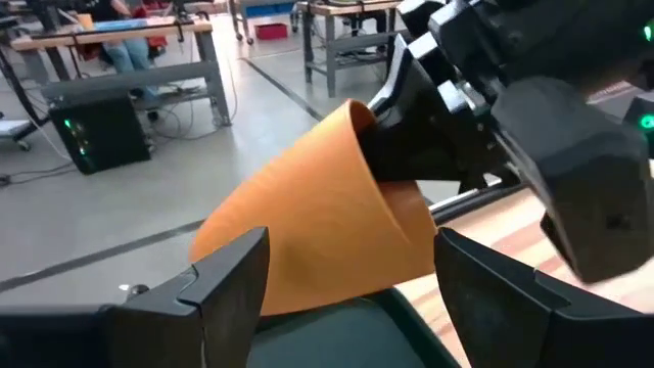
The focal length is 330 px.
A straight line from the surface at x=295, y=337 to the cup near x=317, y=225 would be 289 millimeters long.
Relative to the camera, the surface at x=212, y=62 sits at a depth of 2592 millimeters.
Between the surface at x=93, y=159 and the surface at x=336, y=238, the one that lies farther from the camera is the surface at x=93, y=159.
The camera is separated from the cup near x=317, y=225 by 122 millimeters.
